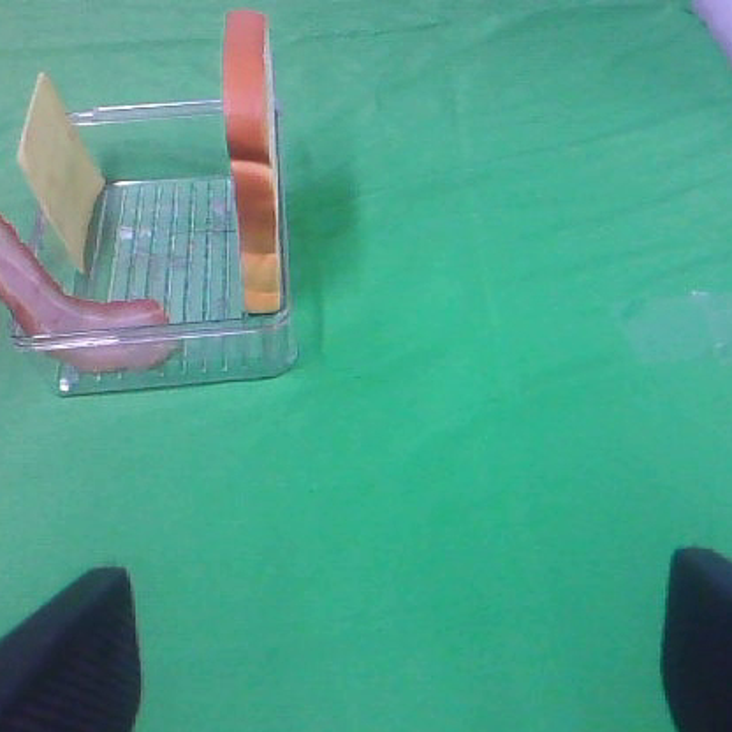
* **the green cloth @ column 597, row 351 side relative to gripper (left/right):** right
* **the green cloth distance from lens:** 468mm
